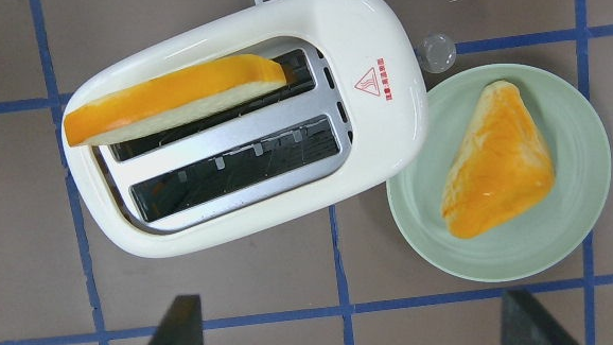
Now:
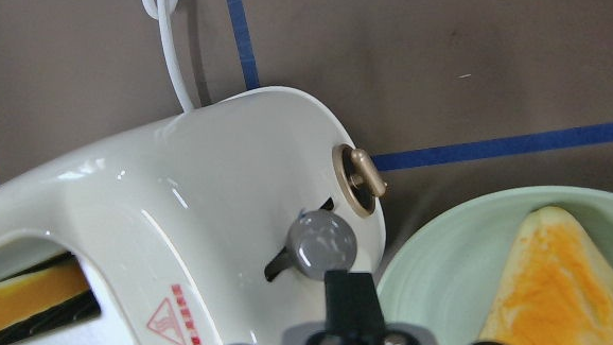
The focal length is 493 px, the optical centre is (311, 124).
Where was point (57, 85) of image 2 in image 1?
out of view
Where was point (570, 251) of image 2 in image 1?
[514, 99]
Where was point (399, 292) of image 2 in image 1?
hidden
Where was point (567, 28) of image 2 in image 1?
out of view
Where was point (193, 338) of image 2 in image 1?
[385, 89]
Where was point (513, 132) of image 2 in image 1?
[478, 37]
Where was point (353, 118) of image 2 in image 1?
hidden
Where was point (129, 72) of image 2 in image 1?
out of view
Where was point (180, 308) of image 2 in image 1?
[380, 72]
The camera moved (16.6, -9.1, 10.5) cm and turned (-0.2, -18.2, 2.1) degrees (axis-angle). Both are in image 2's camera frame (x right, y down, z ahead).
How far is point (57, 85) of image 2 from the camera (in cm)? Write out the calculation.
In image 1: out of view, so can't triangulate
Depth by eye ≈ 36.0 cm
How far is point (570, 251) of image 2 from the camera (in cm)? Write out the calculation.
In image 1: (514, 99)
Lens distortion: small
Without the rotation = (514, 99) rotated by (0.2, 18.2, -2.1) degrees = (732, 79)
Disparity in y = 79 - 251 = -172 px
Pixels from centre = 79 - 124 = -45 px
Depth = (focal length × move down - pixels from centre × move ahead) / disparity = (493 × (-9.1) - (-45) × 10.5) / (-172) = (-4486.3 - (-472.5)) / (-172) = -4013.8 / (-172) = 23.3 cm
